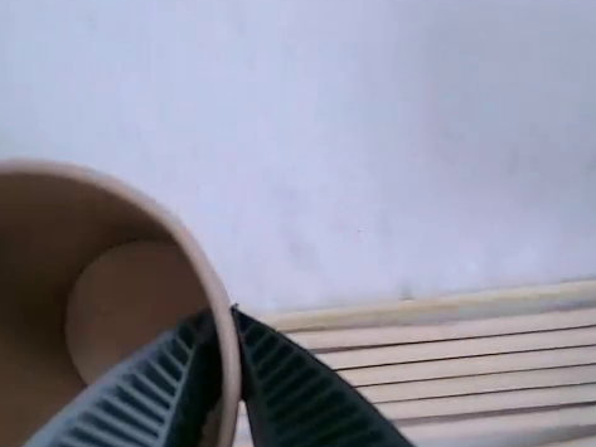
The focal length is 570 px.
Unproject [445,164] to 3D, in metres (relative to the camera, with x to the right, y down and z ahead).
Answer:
(0.052, -0.021, 0.206)

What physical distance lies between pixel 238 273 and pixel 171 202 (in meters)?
0.037

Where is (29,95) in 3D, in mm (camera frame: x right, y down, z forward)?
(-100, -48, 206)

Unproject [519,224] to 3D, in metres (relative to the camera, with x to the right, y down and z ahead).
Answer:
(0.077, 0.000, 0.204)

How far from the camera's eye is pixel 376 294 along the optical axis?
204 mm

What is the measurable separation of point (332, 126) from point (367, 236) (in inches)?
1.65

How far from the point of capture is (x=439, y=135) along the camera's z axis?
0.207 metres

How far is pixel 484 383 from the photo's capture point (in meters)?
0.199

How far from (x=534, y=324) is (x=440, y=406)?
43 mm

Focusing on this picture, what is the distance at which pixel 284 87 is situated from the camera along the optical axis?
208 mm

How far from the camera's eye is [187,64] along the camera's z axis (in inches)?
8.05

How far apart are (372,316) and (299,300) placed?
0.026 metres

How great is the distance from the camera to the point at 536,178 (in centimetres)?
20.5

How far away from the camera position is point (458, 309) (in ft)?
0.660

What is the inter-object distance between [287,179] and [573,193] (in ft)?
0.323

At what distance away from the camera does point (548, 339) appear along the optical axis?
201 millimetres

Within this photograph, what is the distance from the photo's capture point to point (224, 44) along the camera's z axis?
0.203 metres

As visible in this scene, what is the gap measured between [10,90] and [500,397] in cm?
20.6
